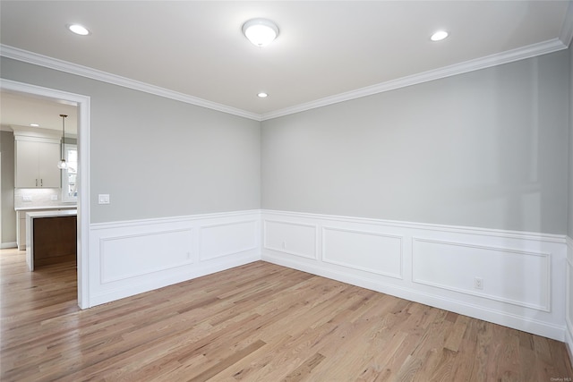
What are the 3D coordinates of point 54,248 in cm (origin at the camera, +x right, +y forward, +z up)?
(-422, 494, -104)

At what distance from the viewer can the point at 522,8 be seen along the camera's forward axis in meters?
2.03

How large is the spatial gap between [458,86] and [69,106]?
5.89m

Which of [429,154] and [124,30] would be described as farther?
[429,154]

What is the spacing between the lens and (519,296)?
8.78ft

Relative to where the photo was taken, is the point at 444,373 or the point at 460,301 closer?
the point at 444,373

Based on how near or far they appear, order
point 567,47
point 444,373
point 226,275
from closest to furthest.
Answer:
point 444,373 < point 567,47 < point 226,275

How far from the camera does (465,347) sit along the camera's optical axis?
238 centimetres

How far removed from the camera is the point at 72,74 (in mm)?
3045

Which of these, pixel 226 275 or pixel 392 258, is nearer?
pixel 392 258

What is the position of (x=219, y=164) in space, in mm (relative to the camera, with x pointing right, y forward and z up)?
(-1111, 4531, 447)

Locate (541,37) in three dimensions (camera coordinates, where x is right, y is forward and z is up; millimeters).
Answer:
(2264, 2418, 1369)

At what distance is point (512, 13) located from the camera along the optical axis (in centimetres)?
210

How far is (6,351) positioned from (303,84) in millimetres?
4003

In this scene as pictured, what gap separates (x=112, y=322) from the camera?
2797 mm

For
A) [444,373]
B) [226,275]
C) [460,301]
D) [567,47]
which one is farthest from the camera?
[226,275]

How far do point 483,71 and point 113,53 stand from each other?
3.82 m

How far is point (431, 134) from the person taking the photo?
3.21m

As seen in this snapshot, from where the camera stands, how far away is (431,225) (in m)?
3.21

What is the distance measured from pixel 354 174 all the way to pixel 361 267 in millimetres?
1326

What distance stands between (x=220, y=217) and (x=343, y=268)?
83.6 inches

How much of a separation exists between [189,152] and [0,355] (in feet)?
9.30

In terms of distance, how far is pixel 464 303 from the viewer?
298 cm
